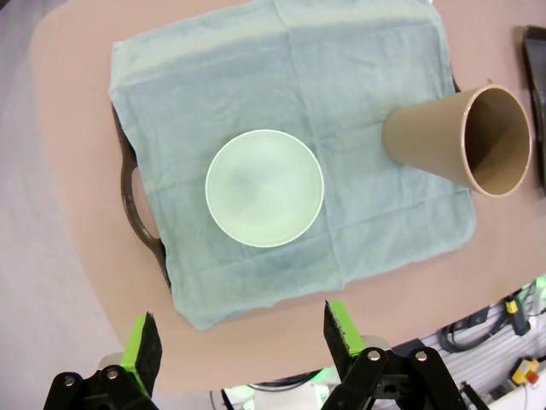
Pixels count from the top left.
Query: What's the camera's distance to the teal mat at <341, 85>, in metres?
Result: 0.319 metres
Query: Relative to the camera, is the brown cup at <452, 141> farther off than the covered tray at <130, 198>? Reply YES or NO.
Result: NO
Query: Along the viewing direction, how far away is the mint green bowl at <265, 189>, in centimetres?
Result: 34.0 centimetres
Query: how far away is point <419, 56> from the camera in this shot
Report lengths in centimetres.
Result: 30.6 centimetres
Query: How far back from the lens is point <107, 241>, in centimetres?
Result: 36.0 centimetres
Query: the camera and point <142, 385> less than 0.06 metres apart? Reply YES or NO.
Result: NO
